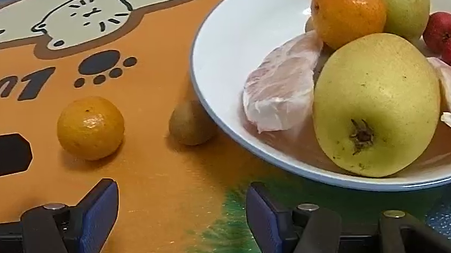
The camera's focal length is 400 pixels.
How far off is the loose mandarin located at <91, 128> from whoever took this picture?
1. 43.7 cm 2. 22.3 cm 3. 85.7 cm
2. 22.3 cm
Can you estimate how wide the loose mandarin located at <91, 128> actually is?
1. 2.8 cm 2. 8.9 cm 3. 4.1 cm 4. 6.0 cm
3. 4.1 cm
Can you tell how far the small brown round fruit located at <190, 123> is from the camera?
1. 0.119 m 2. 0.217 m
2. 0.217 m
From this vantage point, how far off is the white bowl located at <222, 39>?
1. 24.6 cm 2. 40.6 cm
1. 24.6 cm
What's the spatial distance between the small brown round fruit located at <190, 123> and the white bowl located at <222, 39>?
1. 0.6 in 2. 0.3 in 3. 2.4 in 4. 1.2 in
3. 2.4 in
